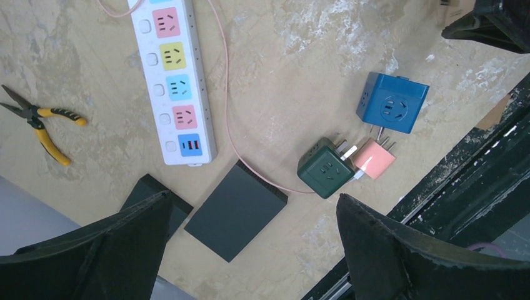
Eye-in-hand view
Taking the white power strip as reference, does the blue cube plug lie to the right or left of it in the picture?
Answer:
right
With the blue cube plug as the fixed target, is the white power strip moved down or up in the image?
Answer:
down
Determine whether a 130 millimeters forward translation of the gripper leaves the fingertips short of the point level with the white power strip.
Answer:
yes
